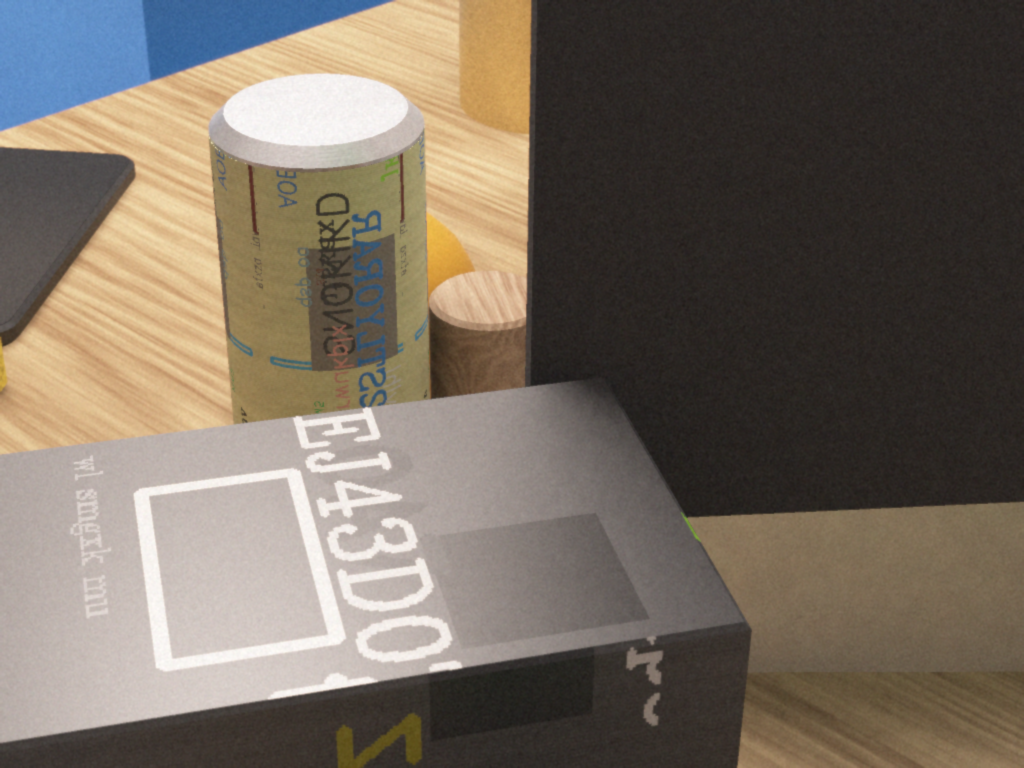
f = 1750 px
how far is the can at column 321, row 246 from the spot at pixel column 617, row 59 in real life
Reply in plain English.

From the spot at pixel column 617, row 59 to the can at column 321, row 246 it is 18.1 cm.

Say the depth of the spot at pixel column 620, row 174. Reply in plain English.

Looking through the camera, the spot at pixel column 620, row 174 is about 25.9 cm away.

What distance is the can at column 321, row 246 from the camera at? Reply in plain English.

The range from the camera to the can at column 321, row 246 is 41.9 cm.

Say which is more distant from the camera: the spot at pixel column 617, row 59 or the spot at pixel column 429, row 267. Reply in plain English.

Of the two, the spot at pixel column 617, row 59 and the spot at pixel column 429, row 267, the farther is the spot at pixel column 429, row 267.

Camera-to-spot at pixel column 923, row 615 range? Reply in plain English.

Along the camera's viewing axis, the spot at pixel column 923, row 615 is 44.6 cm out.

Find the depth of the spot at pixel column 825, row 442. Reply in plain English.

The spot at pixel column 825, row 442 appears at a camera distance of 28.7 cm.

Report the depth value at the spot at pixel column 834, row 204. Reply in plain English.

The spot at pixel column 834, row 204 is at a depth of 26.4 cm.

